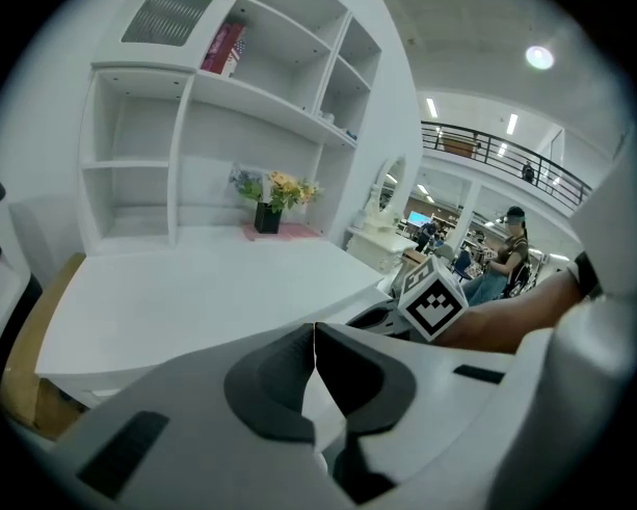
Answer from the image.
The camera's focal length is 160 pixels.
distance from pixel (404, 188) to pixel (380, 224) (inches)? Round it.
Roughly 31 inches.
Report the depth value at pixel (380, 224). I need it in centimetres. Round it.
155 centimetres.
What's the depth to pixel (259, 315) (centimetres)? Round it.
30 centimetres.
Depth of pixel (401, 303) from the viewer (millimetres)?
Approximately 175 millimetres.
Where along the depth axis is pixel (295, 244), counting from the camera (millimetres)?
Maybe 695 millimetres.
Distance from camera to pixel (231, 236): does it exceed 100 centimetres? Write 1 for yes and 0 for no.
0
